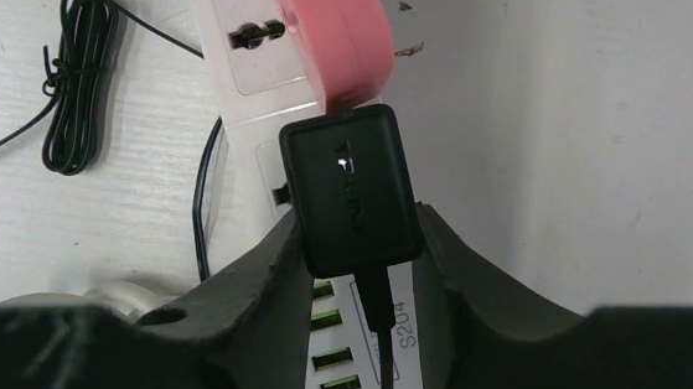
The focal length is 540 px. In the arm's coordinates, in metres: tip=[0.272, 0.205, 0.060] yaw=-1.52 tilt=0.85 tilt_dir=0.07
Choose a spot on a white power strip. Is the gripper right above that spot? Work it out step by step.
White power strip: at (264, 91)
Spot straight below the gripper: (364, 215)
Gap right in the picture ≈ -0.031 m
Gap up in the picture ≈ 0.036 m
Picture right, in the arm's axes = (cos(yaw), sin(yaw)) = (cos(-1.52), sin(-1.52)) = (0.051, -0.999)
Picture up, in the arm's axes = (-sin(yaw), cos(yaw)) = (0.999, 0.051)
Move = gap right * picture right + gap up * picture up = -0.031 * (0.051, -0.999) + 0.036 * (0.999, 0.051) = (0.034, 0.033) m
New position = tip + move = (0.272, 0.205) + (0.034, 0.033) = (0.306, 0.238) m
Length of the move = sqrt(0.034^2 + 0.033^2) = 0.047 m
Lined up (within 0.02 m)? 0.047 >= 0.02, so no
